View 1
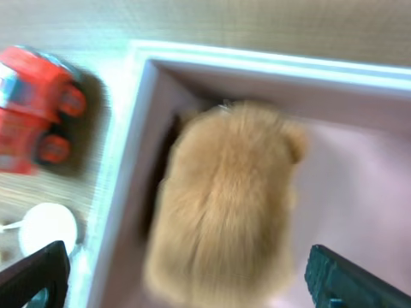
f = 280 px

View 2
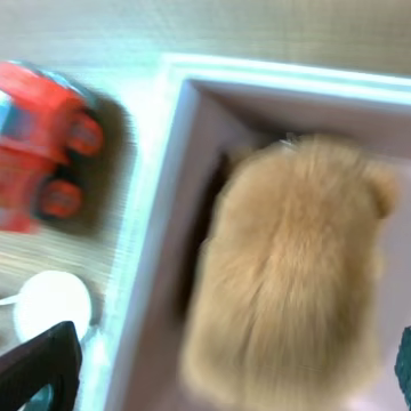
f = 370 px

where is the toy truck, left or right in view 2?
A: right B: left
B: left
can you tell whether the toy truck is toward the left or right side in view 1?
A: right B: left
B: left
